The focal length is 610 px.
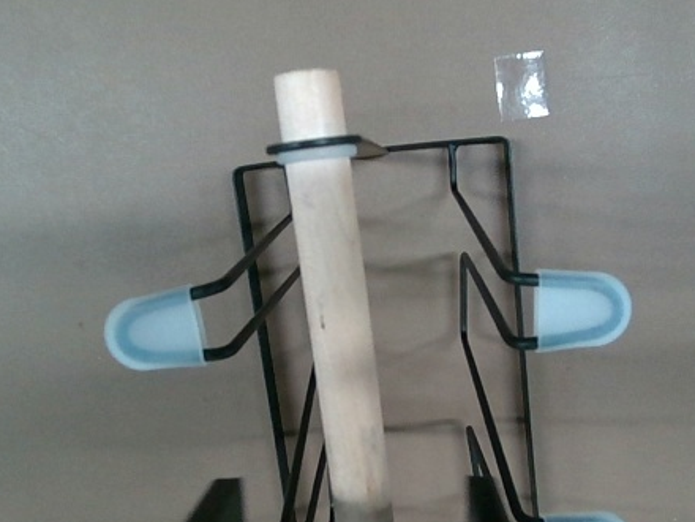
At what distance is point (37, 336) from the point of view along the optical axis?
13.02 inches

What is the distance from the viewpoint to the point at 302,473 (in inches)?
12.90

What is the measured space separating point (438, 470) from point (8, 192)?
0.858ft

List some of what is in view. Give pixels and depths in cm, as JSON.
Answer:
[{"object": "rod", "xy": [334, 317], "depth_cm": 13.3}]

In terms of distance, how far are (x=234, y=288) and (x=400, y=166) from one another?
10.3 centimetres

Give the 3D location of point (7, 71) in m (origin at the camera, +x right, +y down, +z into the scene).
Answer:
(-0.164, -0.091, 0.309)

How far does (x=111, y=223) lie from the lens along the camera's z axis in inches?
12.45

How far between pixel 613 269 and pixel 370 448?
0.662 ft

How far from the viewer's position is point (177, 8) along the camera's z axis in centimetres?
29.5

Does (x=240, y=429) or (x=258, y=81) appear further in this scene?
(x=240, y=429)

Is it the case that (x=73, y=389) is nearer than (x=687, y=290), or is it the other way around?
(x=687, y=290)

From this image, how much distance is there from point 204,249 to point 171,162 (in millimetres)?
45

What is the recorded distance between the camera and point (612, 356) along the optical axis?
29.8 cm

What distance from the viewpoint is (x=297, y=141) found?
131mm

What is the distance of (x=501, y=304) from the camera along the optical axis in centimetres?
30.0

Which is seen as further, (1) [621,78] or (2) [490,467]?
(2) [490,467]

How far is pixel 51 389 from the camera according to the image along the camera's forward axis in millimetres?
335

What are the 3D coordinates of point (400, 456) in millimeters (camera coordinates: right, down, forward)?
(28, 103, 319)
